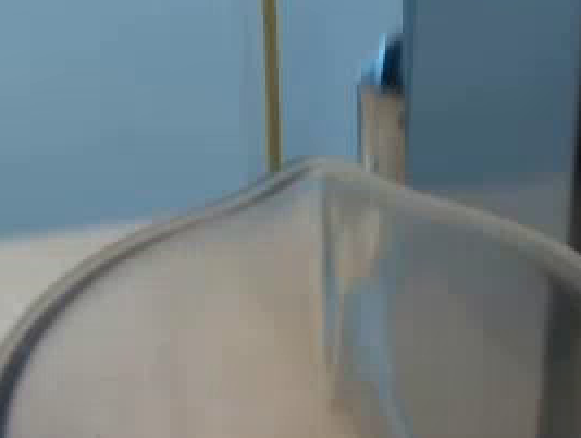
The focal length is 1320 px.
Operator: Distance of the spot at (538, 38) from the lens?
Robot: 24.3 cm.
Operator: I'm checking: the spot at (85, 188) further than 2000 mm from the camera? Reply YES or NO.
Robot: NO.
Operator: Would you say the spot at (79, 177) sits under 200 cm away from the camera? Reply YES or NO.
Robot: YES.
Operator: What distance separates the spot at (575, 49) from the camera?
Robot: 22.6 cm.
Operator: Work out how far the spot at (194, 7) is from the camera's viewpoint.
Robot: 103.0 cm.
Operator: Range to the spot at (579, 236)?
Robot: 24.0 cm.
